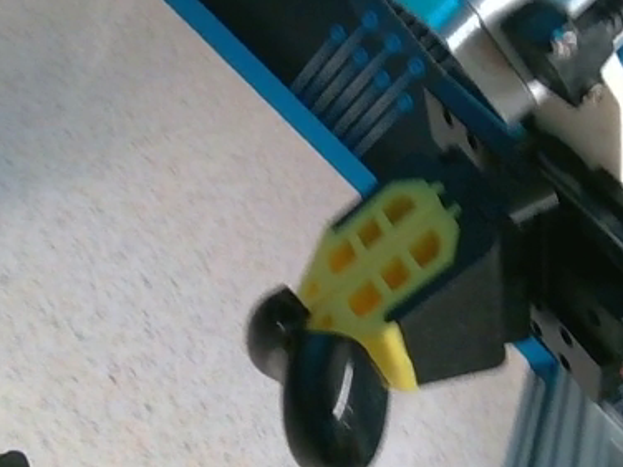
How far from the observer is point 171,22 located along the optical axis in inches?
28.73

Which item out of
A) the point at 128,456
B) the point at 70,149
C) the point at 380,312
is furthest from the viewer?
the point at 70,149

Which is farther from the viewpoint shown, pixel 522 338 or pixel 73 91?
pixel 73 91

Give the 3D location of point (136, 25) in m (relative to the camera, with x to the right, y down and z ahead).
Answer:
(-0.183, -0.218, 0.688)

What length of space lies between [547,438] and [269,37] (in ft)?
1.846

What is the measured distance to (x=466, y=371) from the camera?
202mm

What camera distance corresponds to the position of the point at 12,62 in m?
0.556

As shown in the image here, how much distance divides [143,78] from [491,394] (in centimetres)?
47.9

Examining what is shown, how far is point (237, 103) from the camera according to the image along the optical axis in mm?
712

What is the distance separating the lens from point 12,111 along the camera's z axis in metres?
0.523

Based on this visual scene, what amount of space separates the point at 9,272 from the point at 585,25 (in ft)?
1.338

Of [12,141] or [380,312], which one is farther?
[12,141]

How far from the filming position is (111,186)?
538 millimetres

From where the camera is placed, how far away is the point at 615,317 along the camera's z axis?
0.171 meters

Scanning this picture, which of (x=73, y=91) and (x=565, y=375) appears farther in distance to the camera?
(x=565, y=375)

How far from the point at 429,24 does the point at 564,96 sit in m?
0.035

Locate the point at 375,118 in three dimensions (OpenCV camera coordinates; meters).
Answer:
(0.077, -0.137, 0.776)

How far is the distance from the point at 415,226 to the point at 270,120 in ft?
1.827

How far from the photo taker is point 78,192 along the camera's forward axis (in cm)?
51.4

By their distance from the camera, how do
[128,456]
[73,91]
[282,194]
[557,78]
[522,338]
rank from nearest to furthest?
[557,78]
[522,338]
[128,456]
[73,91]
[282,194]

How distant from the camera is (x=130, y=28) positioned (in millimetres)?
678

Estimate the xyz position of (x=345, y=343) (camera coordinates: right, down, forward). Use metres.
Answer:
(0.009, 0.029, 0.168)

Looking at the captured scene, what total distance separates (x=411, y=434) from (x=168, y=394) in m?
0.231
